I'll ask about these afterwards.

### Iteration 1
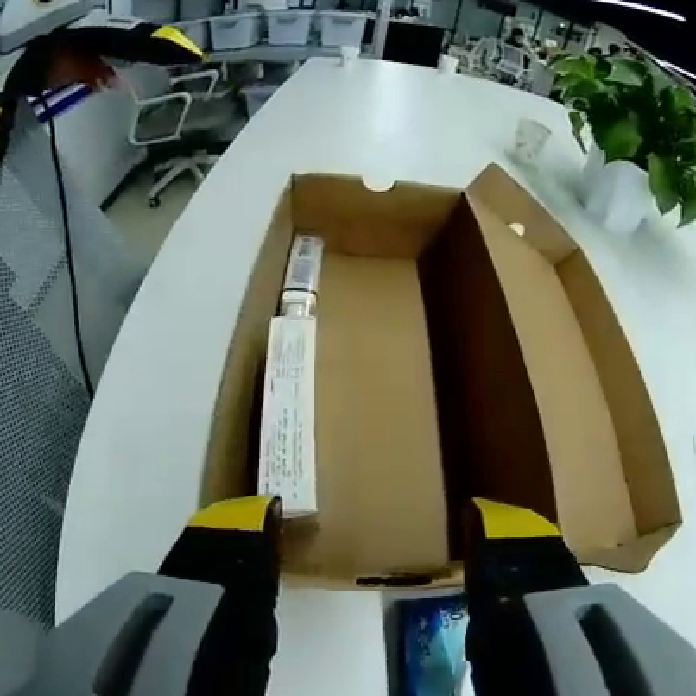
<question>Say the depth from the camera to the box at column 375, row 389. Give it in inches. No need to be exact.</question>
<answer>10 inches</answer>

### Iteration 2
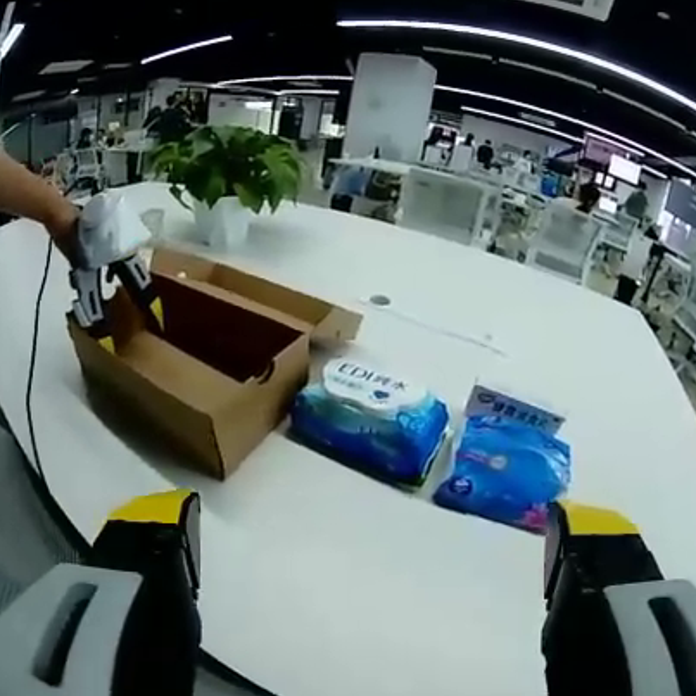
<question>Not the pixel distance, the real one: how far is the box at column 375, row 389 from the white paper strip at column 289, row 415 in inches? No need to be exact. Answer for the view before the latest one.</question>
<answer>4 inches</answer>
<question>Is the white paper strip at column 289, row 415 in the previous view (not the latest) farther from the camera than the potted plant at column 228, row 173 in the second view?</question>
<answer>No</answer>
